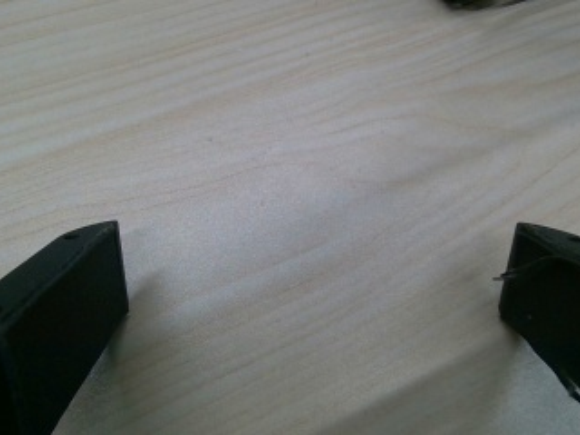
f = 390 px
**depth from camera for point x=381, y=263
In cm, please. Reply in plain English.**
The distance from the camera to point x=381, y=263 is 10.6 centimetres.

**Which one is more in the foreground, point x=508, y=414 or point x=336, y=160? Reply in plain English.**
Comparing point x=508, y=414 and point x=336, y=160, the smaller distance from the camera belongs to point x=508, y=414.

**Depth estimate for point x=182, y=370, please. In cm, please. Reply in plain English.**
Point x=182, y=370 sits 9.3 centimetres from the camera.

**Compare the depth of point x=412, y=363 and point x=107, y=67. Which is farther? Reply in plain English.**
Ranking point x=412, y=363 and point x=107, y=67 by depth, the farther comes out as point x=107, y=67.

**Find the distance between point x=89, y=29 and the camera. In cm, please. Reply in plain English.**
Point x=89, y=29 appears at a camera distance of 14.5 centimetres.

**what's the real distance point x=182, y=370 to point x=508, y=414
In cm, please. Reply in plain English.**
Measured in 3D, the distance from point x=182, y=370 to point x=508, y=414 is 7.6 centimetres.

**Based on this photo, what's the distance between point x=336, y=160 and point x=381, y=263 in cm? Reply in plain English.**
The Euclidean distance from point x=336, y=160 to point x=381, y=263 measures 3.5 centimetres.

